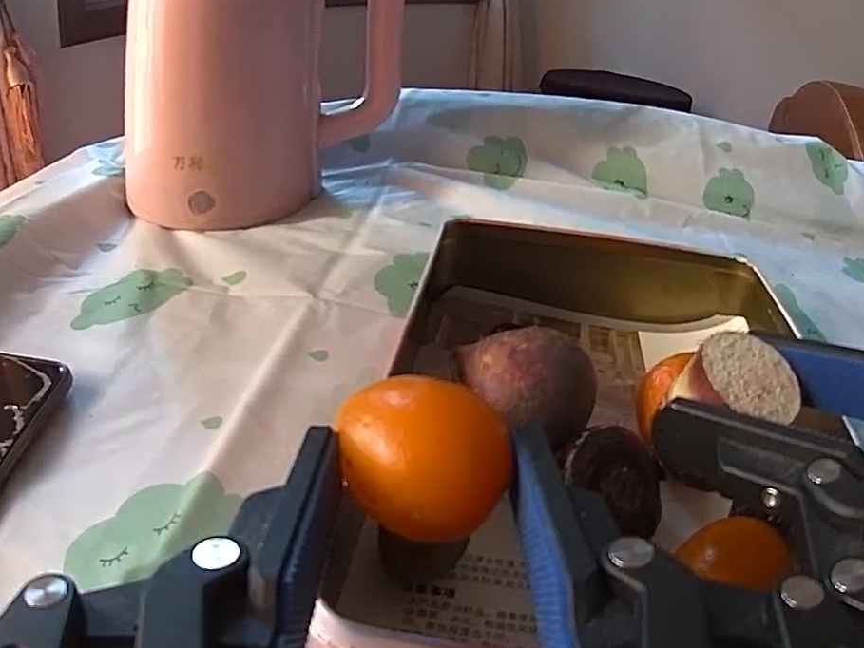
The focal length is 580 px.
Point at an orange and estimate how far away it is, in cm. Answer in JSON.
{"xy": [421, 454], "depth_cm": 10.5}
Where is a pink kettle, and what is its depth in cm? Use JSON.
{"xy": [240, 65], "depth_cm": 31.4}
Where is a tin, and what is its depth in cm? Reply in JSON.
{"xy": [592, 255], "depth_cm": 25.9}
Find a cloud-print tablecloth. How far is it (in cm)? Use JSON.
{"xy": [212, 331], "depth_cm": 25.5}
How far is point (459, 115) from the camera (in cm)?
44.0
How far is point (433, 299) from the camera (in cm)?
26.8
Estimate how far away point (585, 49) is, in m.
2.386
